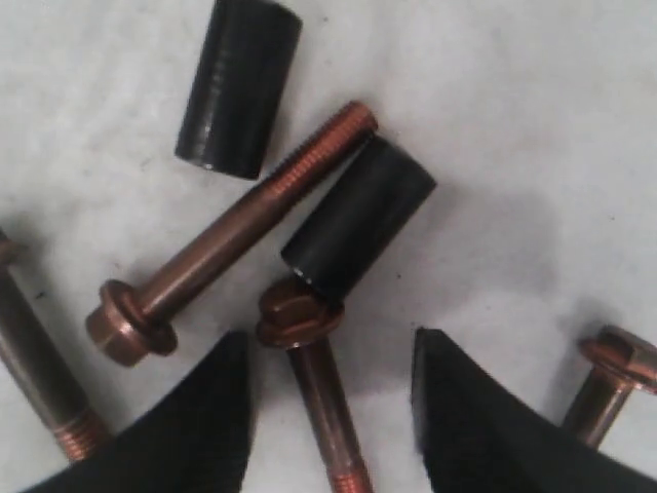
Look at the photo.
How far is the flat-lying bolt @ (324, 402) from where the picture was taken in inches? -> 5 inches
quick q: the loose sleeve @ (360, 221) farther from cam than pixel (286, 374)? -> No
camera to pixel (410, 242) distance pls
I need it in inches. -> 5 inches
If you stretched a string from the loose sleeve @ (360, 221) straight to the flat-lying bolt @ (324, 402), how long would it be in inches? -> 2 inches
